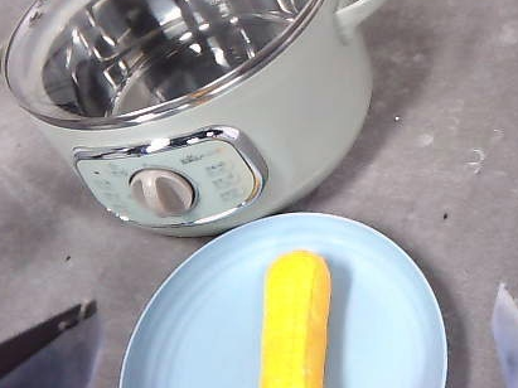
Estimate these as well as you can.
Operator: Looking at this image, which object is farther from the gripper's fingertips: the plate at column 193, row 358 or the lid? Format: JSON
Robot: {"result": "lid"}
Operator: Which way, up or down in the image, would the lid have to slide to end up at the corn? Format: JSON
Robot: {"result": "down"}
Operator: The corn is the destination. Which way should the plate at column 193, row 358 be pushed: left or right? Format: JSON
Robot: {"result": "right"}
